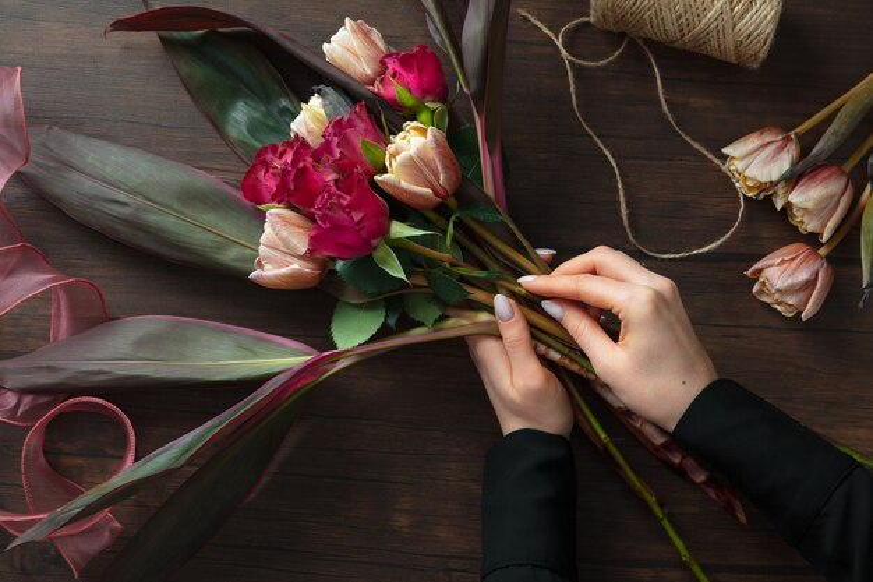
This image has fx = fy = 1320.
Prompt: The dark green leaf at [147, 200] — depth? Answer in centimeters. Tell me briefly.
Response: Depth: 119.2 centimeters.

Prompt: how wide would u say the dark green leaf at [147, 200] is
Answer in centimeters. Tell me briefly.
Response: 8.2 centimeters or so.

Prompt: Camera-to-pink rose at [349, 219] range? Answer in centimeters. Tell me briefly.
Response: The depth is 104.9 centimeters.

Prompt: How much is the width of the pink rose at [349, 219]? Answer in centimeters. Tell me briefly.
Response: I'd estimate 6.9 centimeters.

